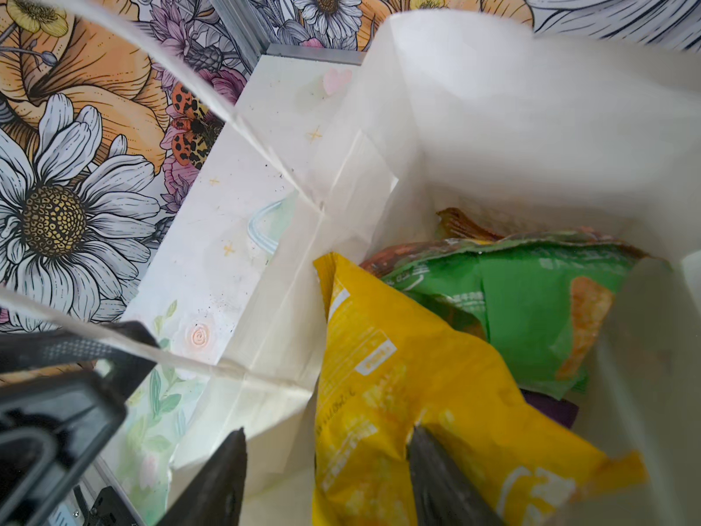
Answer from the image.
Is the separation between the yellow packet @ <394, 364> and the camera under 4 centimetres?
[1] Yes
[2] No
2
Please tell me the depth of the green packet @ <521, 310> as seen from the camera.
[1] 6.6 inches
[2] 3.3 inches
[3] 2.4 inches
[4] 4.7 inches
4
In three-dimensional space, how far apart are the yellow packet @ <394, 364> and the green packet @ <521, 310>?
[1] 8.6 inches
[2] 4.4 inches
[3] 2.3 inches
3
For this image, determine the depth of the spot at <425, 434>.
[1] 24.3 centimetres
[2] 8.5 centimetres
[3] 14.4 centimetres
2
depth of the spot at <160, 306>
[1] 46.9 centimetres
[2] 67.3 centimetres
1
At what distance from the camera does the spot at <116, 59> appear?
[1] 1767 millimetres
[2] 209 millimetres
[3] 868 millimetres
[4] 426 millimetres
4
